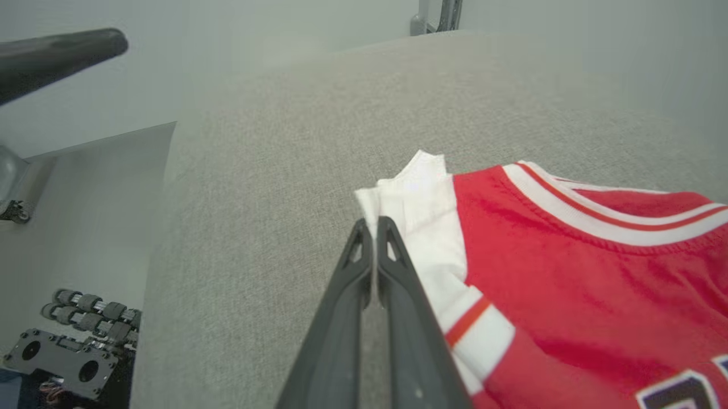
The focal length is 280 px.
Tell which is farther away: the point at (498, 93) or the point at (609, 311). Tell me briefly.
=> The point at (498, 93) is the farther one.
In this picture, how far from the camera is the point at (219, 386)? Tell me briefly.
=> About 0.14 m from the camera.
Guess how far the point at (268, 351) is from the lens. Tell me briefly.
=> 0.15 m or so.
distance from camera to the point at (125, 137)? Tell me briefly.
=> I'd estimate 0.81 m.
